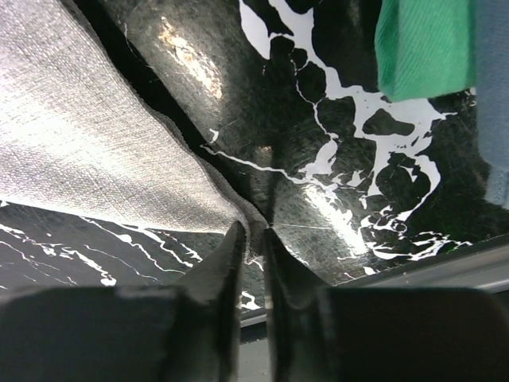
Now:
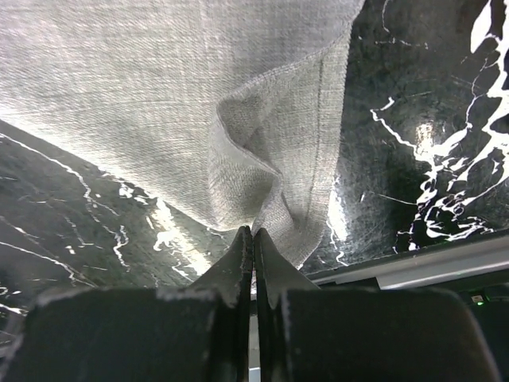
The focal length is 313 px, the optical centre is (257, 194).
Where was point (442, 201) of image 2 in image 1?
[368, 221]
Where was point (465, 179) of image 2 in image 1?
[379, 193]
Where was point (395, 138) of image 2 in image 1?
[251, 167]
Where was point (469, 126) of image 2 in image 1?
[334, 136]
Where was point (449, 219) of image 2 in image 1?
[395, 238]
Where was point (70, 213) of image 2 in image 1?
[25, 271]
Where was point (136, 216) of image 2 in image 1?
[73, 268]
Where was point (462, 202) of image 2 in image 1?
[397, 218]
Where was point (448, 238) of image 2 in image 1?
[410, 258]
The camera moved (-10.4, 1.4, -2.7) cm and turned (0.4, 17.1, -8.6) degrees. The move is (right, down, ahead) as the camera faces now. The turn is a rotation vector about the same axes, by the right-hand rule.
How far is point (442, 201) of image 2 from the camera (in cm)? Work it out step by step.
Same point in image 1: (368, 221)
Lens distortion: small
With the camera's turn undone = (368, 221) rotated by (-0.4, -17.1, 8.6) degrees = (266, 230)
Disparity in x = 266 − 442 = -176 px
Pixels from centre = 266 − 257 = 9 px
Depth = (focal length × move right − pixels from centre × move ahead) / disparity = (313 × (-10.4) − 9 × (-2.7)) / (-176) = (-3255.2 − (-24.3)) / (-176) = -3230.9 / (-176) = 18.4 cm
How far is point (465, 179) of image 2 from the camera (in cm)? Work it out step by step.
Same point in image 1: (379, 193)
Lens distortion: small
With the camera's turn undone = (379, 193) rotated by (-0.4, -17.1, 8.6) degrees = (279, 206)
Disparity in x = 279 − 465 = -186 px
Pixels from centre = 279 − 257 = 22 px
Depth = (focal length × move right − pixels from centre × move ahead) / disparity = (313 × (-10.4) − 22 × (-2.7)) / (-186) = (-3255.2 − (-59.4)) / (-186) = -3195.8 / (-186) = 17.2 cm
